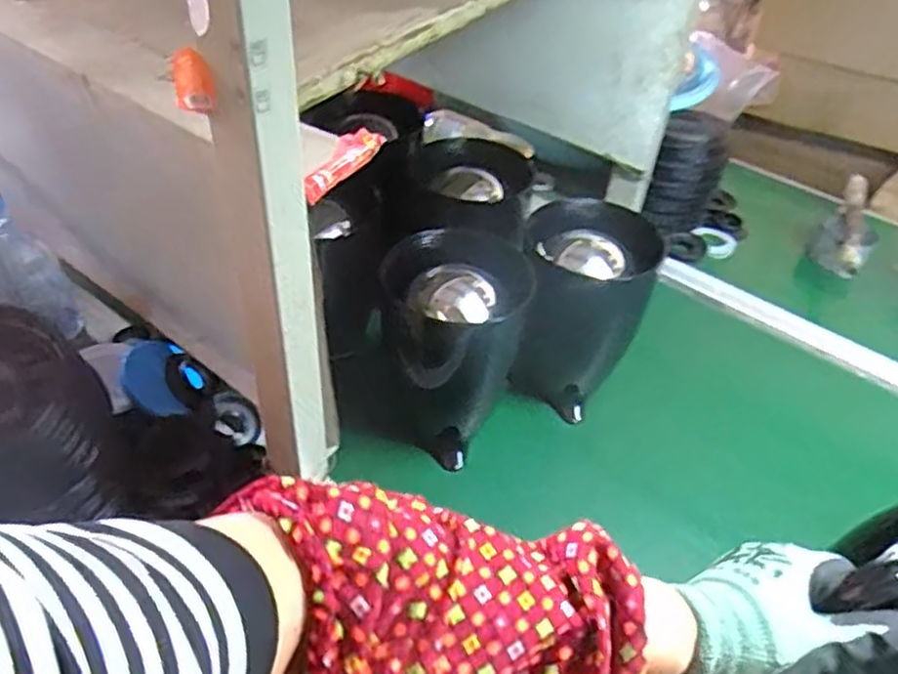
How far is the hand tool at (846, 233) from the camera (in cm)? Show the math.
Opposite edges: (867, 179), (814, 262)
Real size parallel to the image plane: about 13.3 cm
Size in pixels = sqrt((867 - 814)^2 + (262 - 179)^2) = 98 px
Focal length: about 700 px
Depth = focal length * real size / size in pixels = 700 * 13.3 / 98 = 95.0 cm
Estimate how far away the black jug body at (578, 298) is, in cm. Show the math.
Opposite edges: (610, 202), (538, 400)
Real size parallel to the image plane: about 21.5 cm
Size in pixels = sqrt((610 - 538)^2 + (400 - 202)^2) = 211 px
Depth = focal length * real size / size in pixels = 700 * 21.5 / 211 = 71.3 cm
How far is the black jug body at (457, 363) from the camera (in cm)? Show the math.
Opposite edges: (505, 239), (442, 468)
Real size parallel to the image plane: about 22.5 cm
Size in pixels = sqrt((505 - 442)^2 + (468 - 239)^2) = 238 px
Depth = focal length * real size / size in pixels = 700 * 22.5 / 238 = 66.2 cm
